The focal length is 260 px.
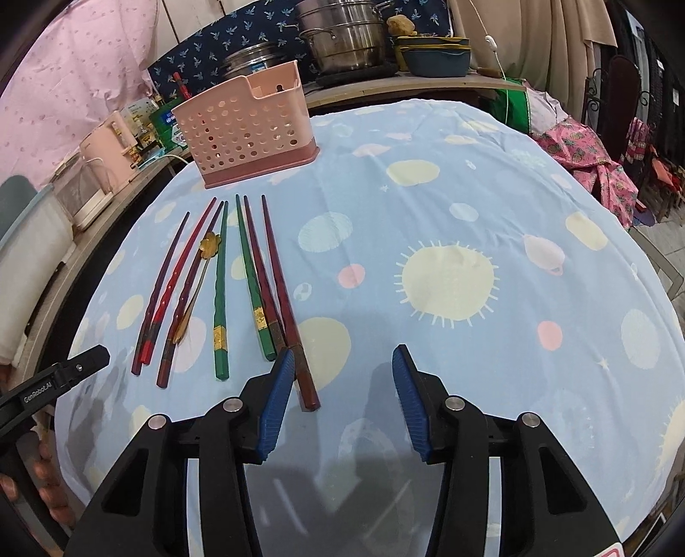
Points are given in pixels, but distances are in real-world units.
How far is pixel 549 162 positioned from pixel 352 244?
279mm

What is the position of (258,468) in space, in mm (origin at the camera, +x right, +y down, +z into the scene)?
(-44, 93, 109)

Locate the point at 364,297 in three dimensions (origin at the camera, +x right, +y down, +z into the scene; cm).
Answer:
(1.2, 0.5, 16.4)

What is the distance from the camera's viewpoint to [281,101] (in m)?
0.26

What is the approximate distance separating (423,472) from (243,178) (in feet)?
1.24

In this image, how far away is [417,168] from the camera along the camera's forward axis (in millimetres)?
243

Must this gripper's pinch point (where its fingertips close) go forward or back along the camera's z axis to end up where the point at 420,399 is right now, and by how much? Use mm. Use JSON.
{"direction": "back", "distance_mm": 48}

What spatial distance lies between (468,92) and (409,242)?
751 millimetres

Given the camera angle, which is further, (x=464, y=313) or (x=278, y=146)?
(x=278, y=146)

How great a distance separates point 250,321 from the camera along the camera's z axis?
17.2 centimetres

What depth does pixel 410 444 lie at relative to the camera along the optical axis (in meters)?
0.10

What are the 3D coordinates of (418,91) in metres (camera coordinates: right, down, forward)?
(0.201, -0.530, 0.553)

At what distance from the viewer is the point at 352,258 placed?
0.19m

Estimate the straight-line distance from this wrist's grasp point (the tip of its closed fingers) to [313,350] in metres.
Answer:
0.03

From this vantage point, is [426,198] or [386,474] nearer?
[386,474]

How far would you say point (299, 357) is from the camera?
14.3 centimetres

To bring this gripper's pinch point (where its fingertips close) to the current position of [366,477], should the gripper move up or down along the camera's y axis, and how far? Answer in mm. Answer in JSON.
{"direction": "down", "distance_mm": 50}

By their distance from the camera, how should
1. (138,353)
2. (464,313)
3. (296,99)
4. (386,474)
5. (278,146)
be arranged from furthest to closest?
(278,146) → (296,99) → (138,353) → (464,313) → (386,474)

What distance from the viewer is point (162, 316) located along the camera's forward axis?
0.19 m

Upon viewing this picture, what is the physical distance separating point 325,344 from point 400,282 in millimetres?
60

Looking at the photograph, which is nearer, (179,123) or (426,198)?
(426,198)

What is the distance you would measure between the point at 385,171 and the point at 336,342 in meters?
0.19

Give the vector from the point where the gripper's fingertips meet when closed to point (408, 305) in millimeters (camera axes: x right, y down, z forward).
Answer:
(36, -27, 23)

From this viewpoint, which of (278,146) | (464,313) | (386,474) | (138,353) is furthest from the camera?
(278,146)

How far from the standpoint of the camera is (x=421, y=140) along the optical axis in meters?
0.29

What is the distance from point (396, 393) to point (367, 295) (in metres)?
0.06

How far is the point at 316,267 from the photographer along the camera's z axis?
0.19 metres
